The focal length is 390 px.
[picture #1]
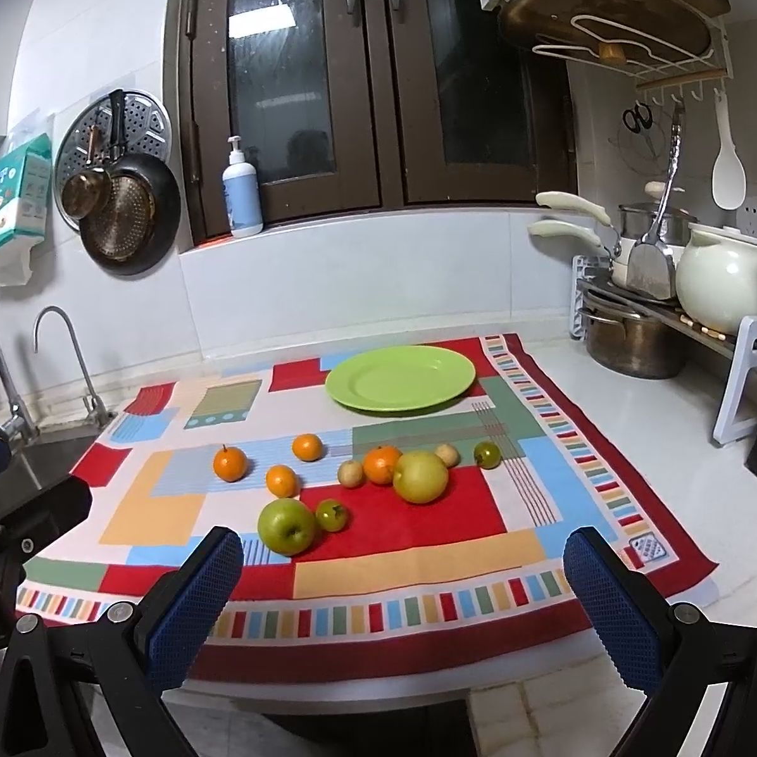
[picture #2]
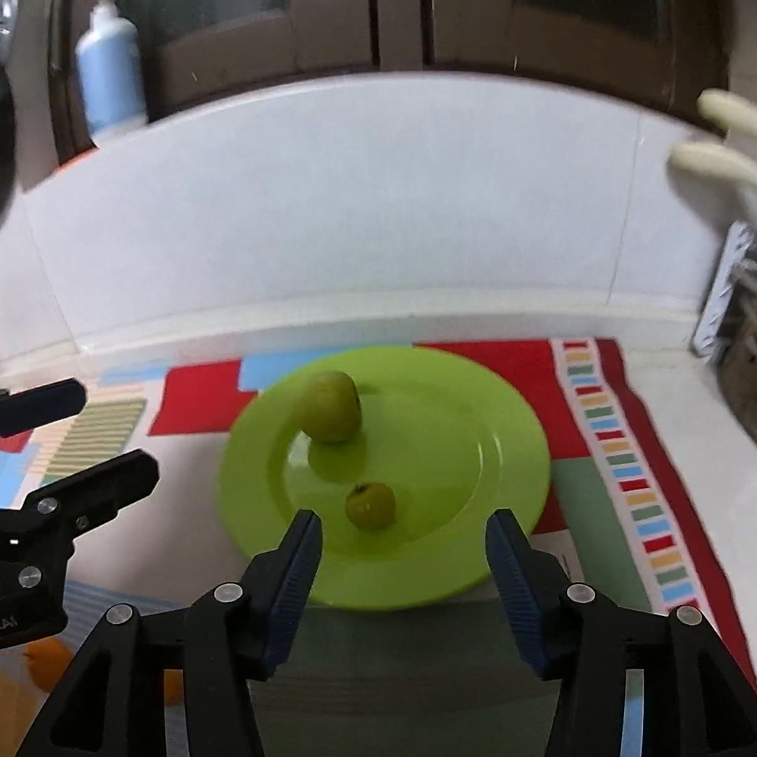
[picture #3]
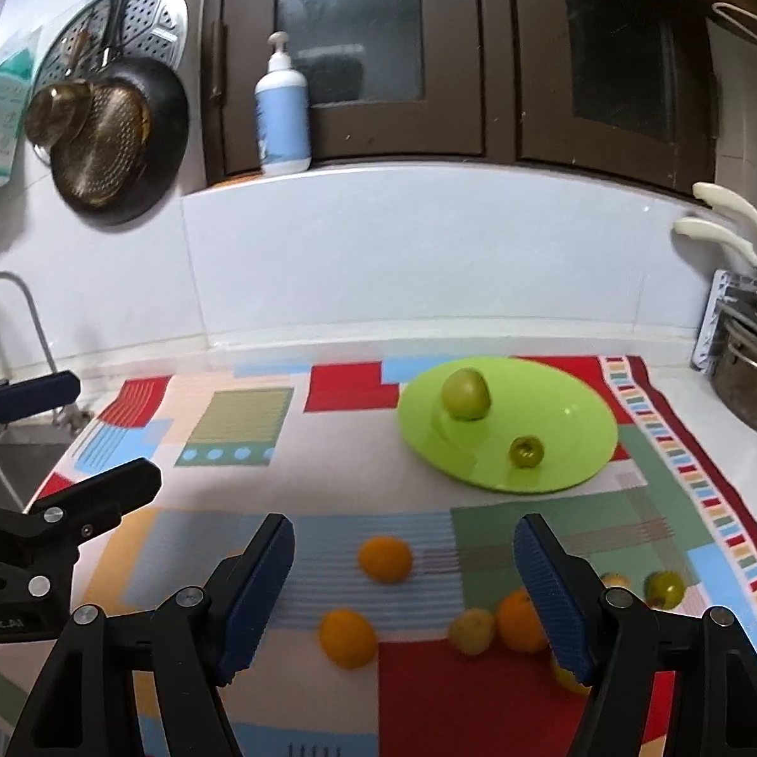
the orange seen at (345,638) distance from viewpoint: 18.8 cm
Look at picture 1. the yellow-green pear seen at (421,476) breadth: 5.3 cm
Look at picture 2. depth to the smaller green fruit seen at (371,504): 21.0 cm
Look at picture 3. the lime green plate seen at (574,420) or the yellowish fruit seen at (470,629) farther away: The lime green plate
